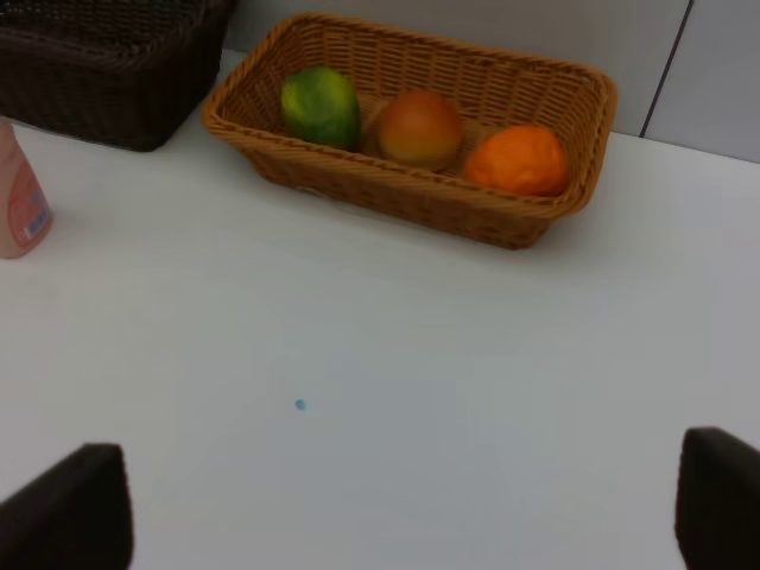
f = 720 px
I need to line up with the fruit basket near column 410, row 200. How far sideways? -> Probably 2.9 centimetres right.
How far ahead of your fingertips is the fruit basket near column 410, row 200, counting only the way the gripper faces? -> Still 40.4 centimetres.
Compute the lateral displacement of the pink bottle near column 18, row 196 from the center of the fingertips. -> 23.1 centimetres left to line up with the pink bottle near column 18, row 196.
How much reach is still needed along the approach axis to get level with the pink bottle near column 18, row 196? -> 37.2 centimetres along the approach axis.
